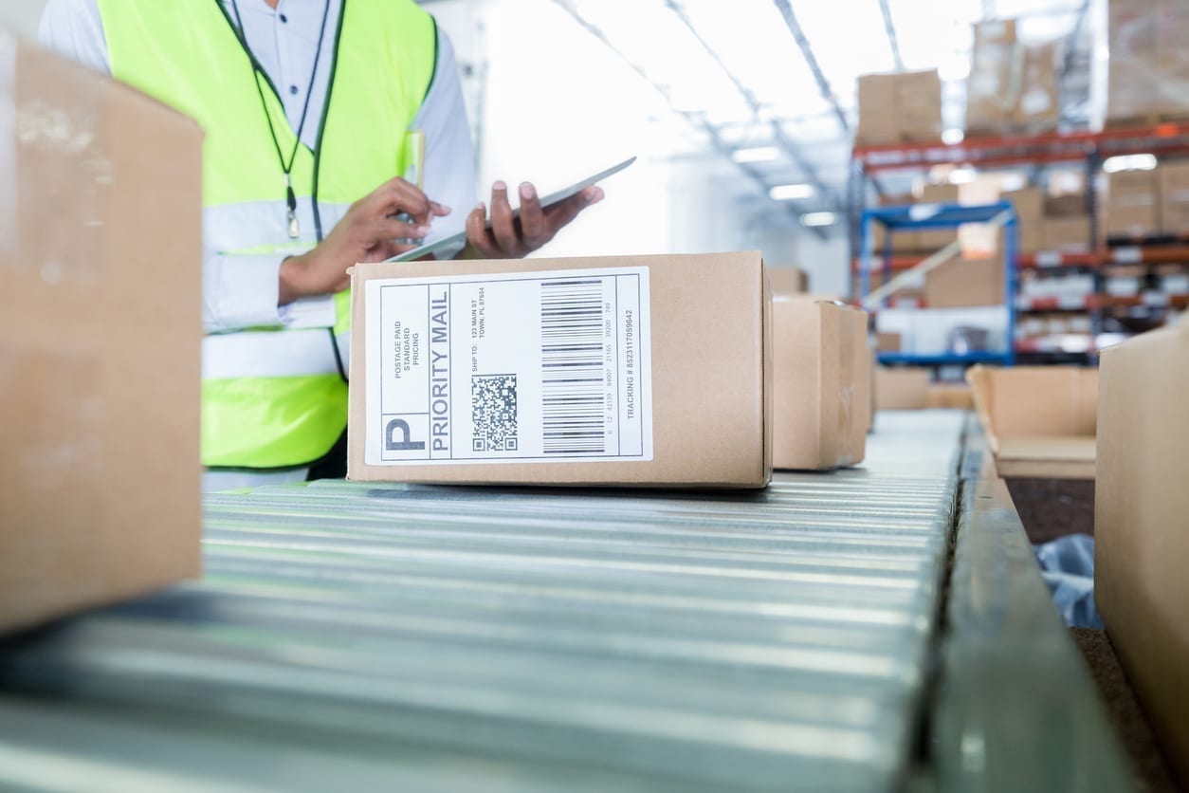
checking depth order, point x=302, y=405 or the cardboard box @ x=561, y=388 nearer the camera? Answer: cardboard box @ x=561, y=388
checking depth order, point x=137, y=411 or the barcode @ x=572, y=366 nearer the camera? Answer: point x=137, y=411
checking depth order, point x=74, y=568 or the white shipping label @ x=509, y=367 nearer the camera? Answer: point x=74, y=568
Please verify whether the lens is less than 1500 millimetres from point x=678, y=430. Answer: yep
